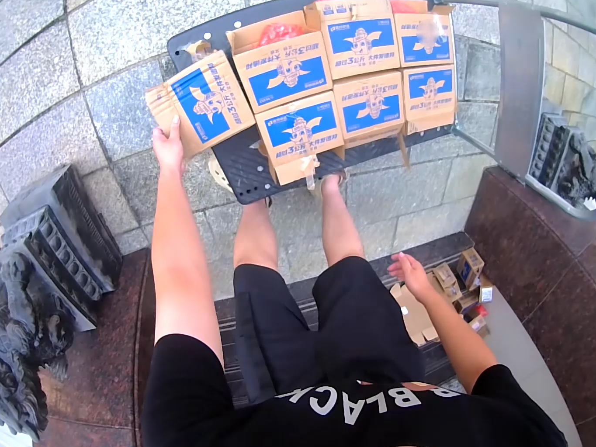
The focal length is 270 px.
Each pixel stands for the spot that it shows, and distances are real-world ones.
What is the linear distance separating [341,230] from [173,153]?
0.545 m

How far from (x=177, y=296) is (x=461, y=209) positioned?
1688mm

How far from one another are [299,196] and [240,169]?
1.285 feet

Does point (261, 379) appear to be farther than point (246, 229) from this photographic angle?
No

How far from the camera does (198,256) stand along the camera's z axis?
39.4 centimetres

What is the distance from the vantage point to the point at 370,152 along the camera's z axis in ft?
2.807

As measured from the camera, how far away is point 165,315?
0.300 m

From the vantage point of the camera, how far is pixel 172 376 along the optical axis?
224 mm

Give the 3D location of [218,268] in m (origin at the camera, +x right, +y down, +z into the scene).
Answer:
(-0.396, 0.222, 1.292)

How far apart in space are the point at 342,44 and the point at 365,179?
0.714 m

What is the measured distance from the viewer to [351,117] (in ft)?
2.164

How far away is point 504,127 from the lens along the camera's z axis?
54.9 cm

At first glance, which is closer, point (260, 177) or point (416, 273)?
point (416, 273)

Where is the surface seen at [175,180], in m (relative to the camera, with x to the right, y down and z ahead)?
(-0.233, -0.082, 0.473)

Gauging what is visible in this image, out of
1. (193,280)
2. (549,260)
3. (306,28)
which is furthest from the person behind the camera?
(549,260)

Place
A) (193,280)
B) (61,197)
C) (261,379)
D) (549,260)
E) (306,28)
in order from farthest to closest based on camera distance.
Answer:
(549,260) → (61,197) → (306,28) → (261,379) → (193,280)

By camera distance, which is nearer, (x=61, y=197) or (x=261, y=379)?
(x=261, y=379)

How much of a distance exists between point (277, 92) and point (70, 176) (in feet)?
2.603

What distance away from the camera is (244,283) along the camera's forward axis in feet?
1.982

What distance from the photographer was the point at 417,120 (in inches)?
27.44

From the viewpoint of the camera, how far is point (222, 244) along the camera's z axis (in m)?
1.186

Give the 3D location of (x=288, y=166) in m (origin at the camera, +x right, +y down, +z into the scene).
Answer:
(-0.026, -0.148, 0.692)

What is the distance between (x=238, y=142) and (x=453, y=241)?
4.980 ft
